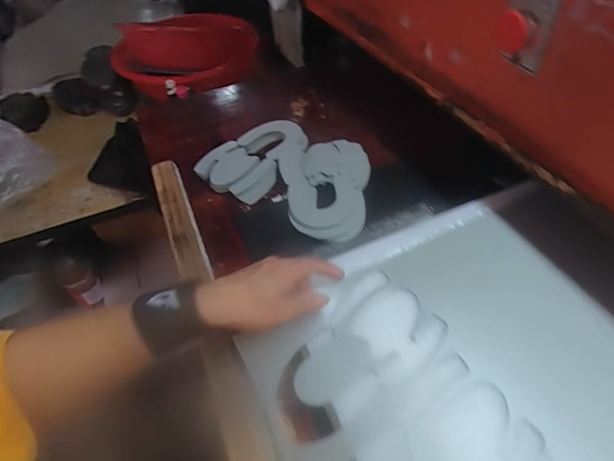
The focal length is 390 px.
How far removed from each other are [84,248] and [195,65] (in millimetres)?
686

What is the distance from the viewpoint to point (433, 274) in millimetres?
422

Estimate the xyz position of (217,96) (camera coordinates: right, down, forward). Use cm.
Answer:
(-17.5, -26.6, 79.9)

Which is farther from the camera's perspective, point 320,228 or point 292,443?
point 320,228

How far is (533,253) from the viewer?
475 millimetres

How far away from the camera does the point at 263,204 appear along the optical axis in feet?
1.945

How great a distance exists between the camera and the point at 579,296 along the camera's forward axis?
1.519ft

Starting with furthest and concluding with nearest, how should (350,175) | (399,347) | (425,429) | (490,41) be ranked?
(350,175), (490,41), (399,347), (425,429)

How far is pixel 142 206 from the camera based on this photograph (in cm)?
95.9

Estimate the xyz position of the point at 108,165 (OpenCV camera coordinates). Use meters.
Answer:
(-0.487, -0.161, 1.025)

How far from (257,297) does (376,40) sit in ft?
1.546

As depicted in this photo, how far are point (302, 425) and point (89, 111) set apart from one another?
46.32 inches

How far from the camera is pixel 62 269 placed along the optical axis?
50.97 inches

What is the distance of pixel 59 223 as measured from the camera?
935 millimetres

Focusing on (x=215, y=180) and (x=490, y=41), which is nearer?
(x=490, y=41)

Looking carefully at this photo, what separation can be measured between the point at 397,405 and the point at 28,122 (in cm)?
129.2

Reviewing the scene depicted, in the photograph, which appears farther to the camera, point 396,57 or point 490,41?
point 396,57

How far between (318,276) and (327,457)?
157mm

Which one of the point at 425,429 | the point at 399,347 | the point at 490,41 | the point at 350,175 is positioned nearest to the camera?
the point at 425,429

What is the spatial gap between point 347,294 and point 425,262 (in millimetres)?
98

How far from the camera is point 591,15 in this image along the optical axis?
0.320 meters

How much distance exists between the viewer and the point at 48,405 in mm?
350

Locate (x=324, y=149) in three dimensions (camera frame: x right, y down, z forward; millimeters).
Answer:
(30, -132, 641)
